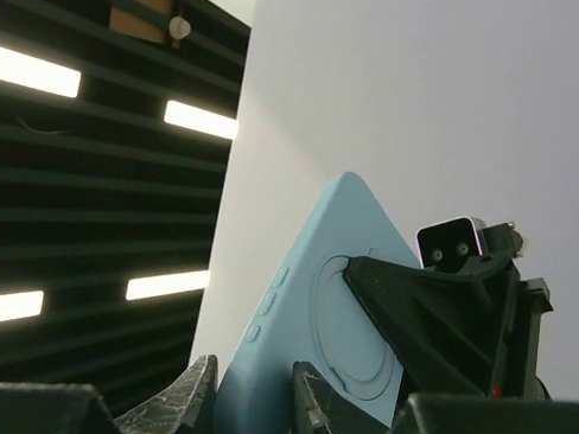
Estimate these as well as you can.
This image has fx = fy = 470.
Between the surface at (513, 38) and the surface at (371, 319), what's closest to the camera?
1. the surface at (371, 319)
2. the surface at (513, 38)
1
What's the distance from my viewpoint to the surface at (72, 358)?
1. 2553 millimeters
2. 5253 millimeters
1
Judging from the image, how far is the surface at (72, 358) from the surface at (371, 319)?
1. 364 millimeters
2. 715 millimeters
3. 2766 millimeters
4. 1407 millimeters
3
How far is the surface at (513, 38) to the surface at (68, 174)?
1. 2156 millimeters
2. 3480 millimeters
1
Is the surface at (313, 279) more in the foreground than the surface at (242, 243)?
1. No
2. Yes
2
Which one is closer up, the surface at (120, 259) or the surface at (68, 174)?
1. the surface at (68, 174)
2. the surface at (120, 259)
1
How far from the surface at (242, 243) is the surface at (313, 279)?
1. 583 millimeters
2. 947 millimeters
1
